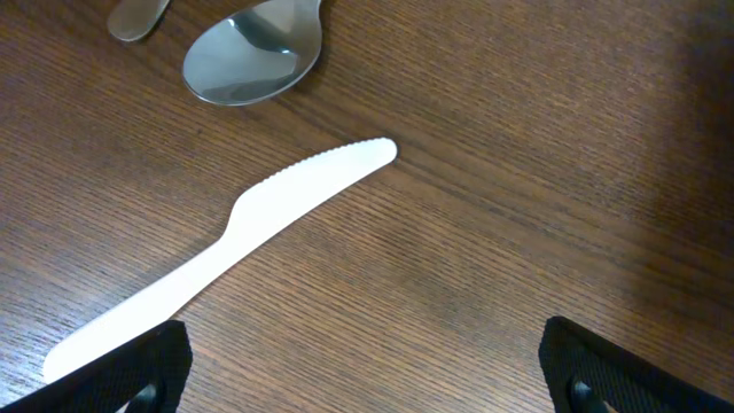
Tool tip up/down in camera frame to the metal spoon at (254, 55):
Up
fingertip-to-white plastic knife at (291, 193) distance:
3 in
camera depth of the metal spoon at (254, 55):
6 in
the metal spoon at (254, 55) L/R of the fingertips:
Left
